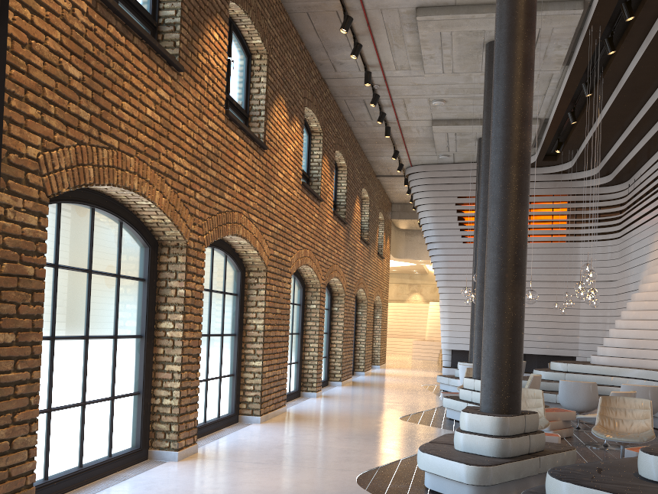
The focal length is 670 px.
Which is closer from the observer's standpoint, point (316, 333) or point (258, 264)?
point (258, 264)

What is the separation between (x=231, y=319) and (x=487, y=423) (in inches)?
178

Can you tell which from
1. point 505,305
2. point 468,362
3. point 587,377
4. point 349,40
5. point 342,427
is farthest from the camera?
point 468,362

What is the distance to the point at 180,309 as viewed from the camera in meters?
6.85

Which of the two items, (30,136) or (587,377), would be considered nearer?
(30,136)

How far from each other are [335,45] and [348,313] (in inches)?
276

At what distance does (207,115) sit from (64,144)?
277cm

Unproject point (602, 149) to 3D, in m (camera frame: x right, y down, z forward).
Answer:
(6.32, -2.23, 15.81)

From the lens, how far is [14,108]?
4.33 metres

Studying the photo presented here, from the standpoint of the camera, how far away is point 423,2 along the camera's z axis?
1010 centimetres

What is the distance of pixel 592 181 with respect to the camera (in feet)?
58.8

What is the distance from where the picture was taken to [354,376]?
19.3 m

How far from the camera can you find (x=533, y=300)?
7.70 meters

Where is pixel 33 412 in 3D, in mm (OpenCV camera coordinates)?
(-1969, 1100, 4414)

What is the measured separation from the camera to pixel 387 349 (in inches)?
1466

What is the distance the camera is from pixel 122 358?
6.36m

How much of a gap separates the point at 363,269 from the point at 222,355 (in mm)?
10281

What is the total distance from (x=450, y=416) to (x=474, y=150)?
849 centimetres

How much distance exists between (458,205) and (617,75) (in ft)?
25.4

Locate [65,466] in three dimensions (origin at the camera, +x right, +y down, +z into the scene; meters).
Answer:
(-2.17, 1.80, 5.41)

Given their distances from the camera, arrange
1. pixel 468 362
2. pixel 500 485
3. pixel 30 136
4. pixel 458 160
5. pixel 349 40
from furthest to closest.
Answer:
1. pixel 458 160
2. pixel 468 362
3. pixel 349 40
4. pixel 500 485
5. pixel 30 136

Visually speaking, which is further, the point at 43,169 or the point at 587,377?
the point at 587,377

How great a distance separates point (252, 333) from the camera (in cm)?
962
